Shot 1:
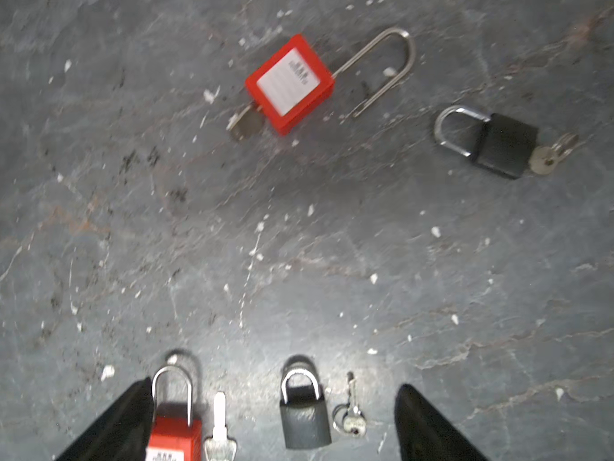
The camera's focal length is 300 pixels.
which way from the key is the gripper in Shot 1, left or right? left
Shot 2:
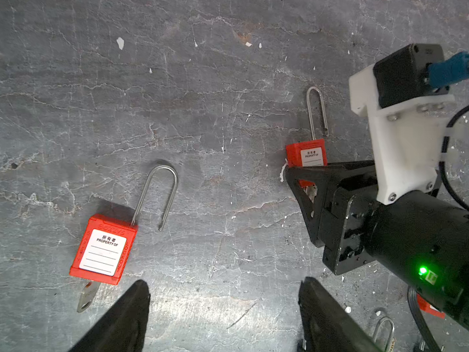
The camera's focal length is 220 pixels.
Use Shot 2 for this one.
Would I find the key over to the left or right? left
